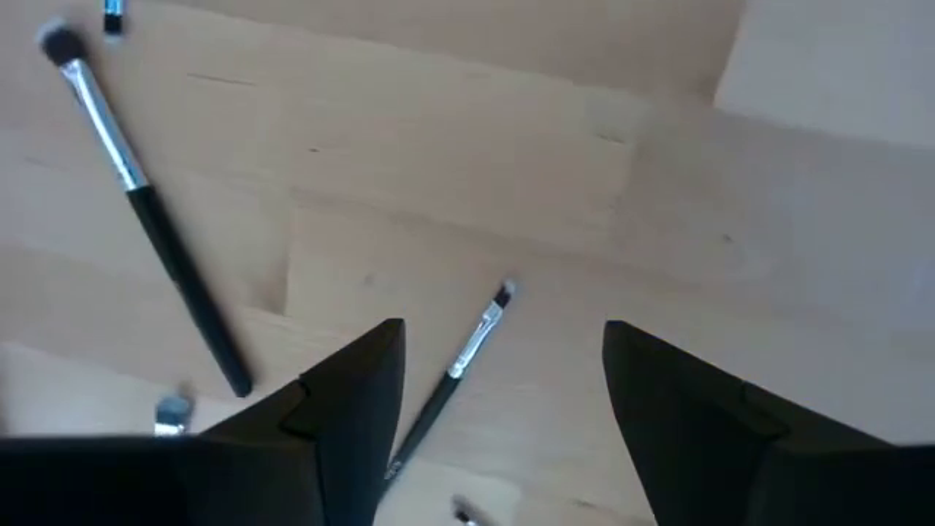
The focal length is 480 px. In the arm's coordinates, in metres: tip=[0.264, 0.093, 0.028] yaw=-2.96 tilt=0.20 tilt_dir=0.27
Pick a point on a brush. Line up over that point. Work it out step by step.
Brush: pixel (60, 41)
Going straight down, the gripper lands at: (526, 271)
Error right in the picture: about -0.144 m
Error up in the picture: about 0.065 m
Picture right, in the arm's axes = (cos(yaw), sin(yaw)) = (cos(-2.96), sin(-2.96)) = (-0.984, -0.181)
Picture up, in the arm's axes = (-sin(yaw), cos(yaw)) = (0.181, -0.984)
Move = error right * picture right + error up * picture up = -0.144 * (-0.984, -0.181) + 0.065 * (0.181, -0.984) = (0.153, -0.038) m
New position = tip + move = (0.264, 0.093) + (0.153, -0.038) = (0.417, 0.055) m
Distance to move = sqrt(0.153^2 + (-0.038)^2) = 0.158 m
Lined up to begin with (within 0.02 m)? 0.158 >= 0.02, so no
